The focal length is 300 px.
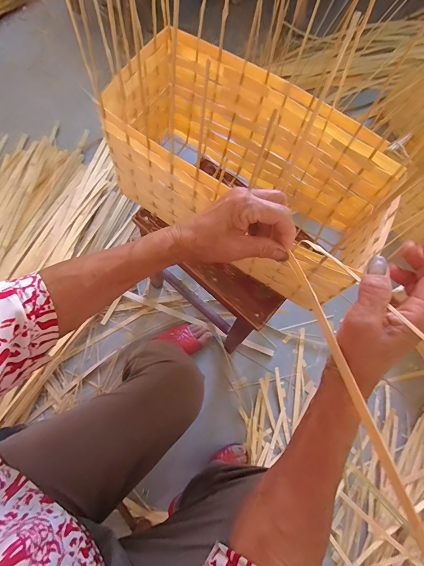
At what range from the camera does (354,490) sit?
791mm

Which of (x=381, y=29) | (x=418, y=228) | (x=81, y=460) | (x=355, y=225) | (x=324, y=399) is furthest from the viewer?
(x=381, y=29)

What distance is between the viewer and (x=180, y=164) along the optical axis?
1.311 ft

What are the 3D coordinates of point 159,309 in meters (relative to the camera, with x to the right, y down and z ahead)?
(-0.155, 0.079, 0.899)

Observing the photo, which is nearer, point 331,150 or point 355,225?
point 331,150

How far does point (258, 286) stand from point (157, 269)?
0.277 meters

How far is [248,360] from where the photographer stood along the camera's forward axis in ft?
2.832

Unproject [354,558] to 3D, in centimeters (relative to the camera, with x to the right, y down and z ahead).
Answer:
(34.0, 65.5, 72.2)

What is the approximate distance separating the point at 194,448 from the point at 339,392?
25.32 inches

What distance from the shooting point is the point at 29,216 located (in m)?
0.946

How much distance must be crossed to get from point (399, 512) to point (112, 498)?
75.1 centimetres

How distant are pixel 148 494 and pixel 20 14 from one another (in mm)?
1883

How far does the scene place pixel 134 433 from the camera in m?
0.386

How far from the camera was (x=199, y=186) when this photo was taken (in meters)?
0.406

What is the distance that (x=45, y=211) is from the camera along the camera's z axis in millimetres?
958

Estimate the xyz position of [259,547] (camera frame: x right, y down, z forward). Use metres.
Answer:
(0.041, 0.228, 0.262)

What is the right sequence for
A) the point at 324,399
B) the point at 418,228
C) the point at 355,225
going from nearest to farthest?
the point at 324,399, the point at 355,225, the point at 418,228

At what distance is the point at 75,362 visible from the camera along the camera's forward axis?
2.732 feet

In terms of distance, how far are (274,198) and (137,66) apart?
307mm

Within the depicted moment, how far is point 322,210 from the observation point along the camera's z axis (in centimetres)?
58.2

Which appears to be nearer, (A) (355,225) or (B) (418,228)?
(A) (355,225)

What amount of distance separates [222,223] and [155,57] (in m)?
0.342

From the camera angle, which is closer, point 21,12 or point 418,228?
point 418,228
